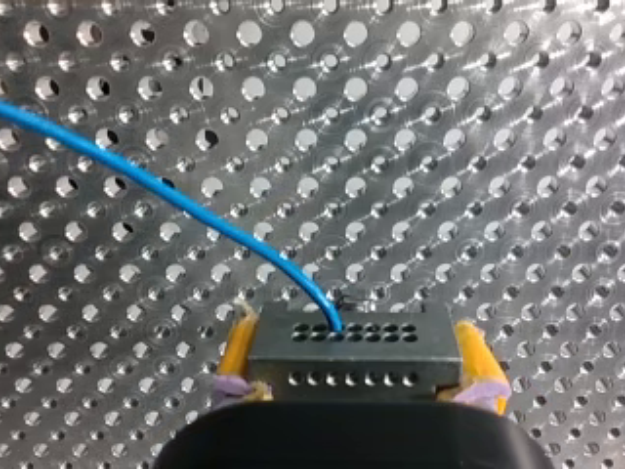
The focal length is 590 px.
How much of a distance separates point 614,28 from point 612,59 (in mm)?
11

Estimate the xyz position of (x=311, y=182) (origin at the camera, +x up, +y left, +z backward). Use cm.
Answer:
(2.2, 0.0, -24.6)

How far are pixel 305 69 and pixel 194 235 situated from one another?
0.084 meters

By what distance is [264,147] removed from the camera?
23.9 cm

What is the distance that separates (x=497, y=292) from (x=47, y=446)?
9.20 inches

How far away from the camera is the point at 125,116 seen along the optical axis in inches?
9.46

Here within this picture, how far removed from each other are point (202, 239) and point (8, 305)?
0.095 meters

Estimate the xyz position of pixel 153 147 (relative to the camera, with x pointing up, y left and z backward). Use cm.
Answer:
(3.5, 6.4, -24.2)

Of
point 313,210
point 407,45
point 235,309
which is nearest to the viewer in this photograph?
point 407,45

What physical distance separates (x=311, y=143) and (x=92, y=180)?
0.091 meters

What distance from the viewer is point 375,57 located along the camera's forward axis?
0.224 meters

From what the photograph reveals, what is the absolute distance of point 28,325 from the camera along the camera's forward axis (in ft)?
0.905

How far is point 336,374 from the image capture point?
5.84 inches

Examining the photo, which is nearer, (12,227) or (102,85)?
(102,85)

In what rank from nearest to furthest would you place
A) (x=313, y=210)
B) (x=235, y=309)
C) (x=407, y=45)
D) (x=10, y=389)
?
(x=407, y=45) < (x=313, y=210) < (x=235, y=309) < (x=10, y=389)

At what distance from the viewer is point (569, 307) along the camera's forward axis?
0.843 feet

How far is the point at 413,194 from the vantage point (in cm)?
24.2

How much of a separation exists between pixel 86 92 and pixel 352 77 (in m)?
0.103

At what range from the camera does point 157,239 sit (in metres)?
0.256

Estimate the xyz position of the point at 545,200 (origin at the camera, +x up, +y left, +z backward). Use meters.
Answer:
(0.014, -0.097, -0.239)

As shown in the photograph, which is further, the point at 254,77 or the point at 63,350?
the point at 63,350

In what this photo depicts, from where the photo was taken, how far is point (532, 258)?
0.249 m

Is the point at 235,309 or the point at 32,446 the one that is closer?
the point at 235,309
